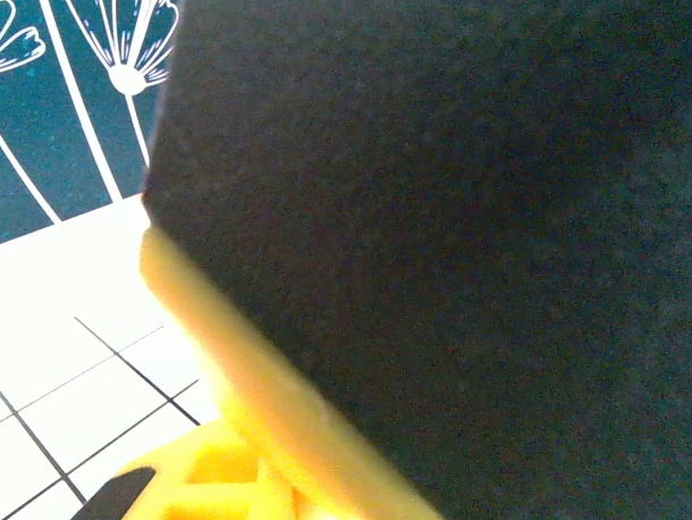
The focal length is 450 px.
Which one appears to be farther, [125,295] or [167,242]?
[125,295]

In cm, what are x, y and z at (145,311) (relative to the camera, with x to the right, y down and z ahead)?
(-24.4, 6.3, 54.3)

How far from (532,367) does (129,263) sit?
629 mm

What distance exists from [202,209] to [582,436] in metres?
0.029

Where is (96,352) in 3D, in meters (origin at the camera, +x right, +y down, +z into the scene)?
(-0.270, 0.100, 0.482)

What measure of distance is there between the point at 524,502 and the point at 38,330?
2.000ft

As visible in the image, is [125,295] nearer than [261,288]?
No

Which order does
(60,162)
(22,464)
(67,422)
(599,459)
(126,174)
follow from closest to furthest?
(599,459), (22,464), (67,422), (60,162), (126,174)

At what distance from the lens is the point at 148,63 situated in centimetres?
51.9

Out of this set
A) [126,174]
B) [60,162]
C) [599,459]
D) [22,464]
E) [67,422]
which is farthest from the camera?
[126,174]

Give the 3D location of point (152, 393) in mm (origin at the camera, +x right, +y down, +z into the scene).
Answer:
(-190, 131, 437)

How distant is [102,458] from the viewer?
0.378m

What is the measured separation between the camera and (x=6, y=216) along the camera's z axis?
453 millimetres

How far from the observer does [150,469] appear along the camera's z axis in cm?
6.4

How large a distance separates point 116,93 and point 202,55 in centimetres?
56.5

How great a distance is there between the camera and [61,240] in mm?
505

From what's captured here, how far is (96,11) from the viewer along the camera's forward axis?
460 millimetres

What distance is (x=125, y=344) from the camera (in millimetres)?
493

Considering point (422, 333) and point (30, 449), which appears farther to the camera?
point (30, 449)

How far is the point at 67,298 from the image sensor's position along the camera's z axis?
53.1 centimetres

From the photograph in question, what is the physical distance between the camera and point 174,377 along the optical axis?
17.88 inches

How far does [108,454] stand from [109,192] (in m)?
0.301
